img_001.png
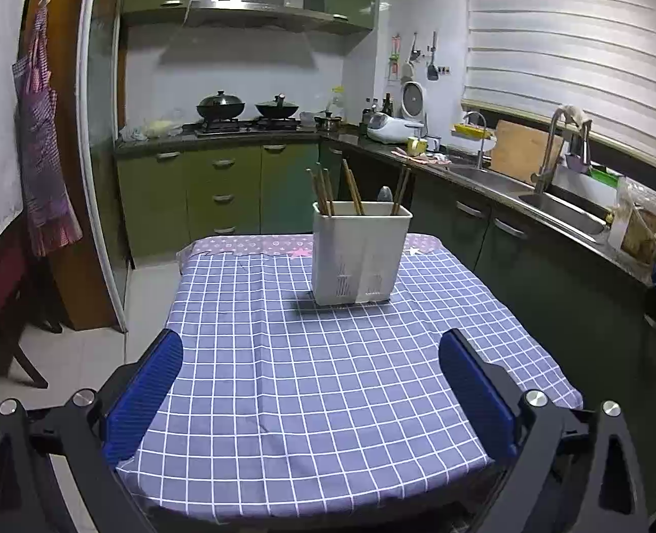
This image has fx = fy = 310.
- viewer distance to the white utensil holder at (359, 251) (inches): 18.6
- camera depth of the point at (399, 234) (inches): 18.7
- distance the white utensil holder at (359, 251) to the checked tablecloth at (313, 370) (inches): 7.5
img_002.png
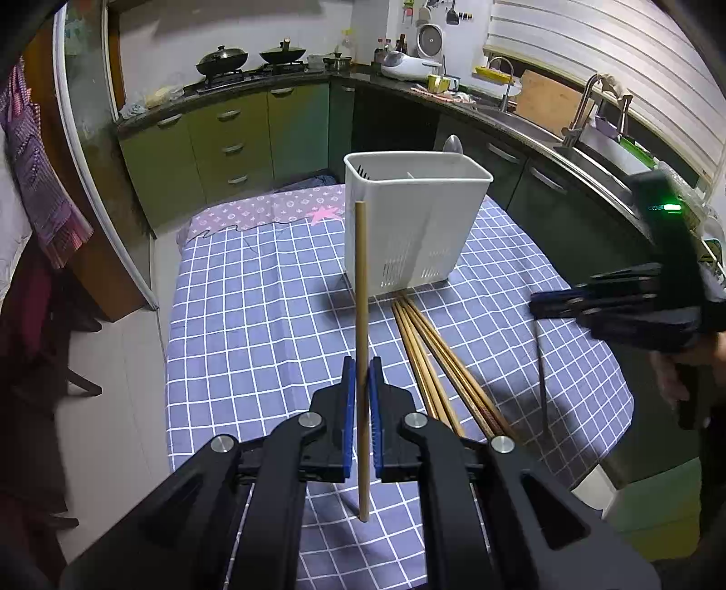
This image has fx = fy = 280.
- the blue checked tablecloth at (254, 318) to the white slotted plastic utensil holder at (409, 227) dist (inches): 7.9
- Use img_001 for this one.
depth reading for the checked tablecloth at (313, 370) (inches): 15.6
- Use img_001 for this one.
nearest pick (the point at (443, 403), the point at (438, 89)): point at (443, 403)
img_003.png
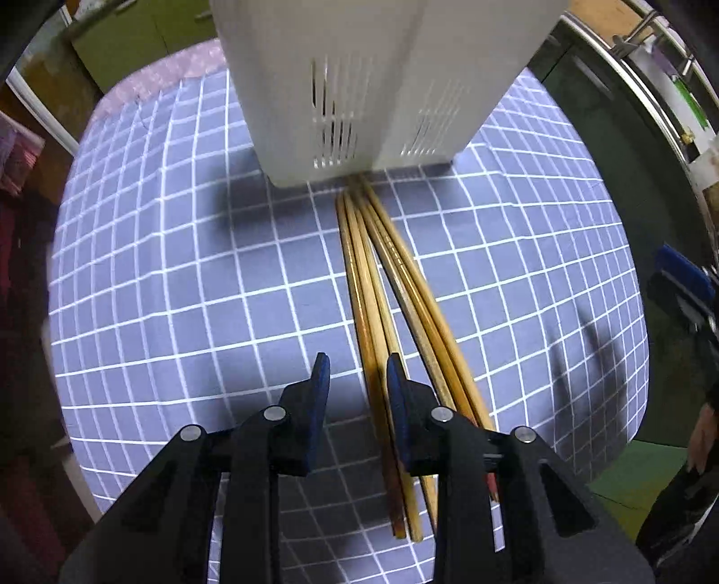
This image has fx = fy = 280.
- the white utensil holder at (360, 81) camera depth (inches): 3.6
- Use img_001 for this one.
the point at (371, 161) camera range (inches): 60.1
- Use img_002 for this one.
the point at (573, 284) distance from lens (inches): 28.9
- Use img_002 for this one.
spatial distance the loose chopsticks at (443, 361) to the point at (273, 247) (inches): 10.9
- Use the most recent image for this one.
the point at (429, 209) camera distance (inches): 6.9
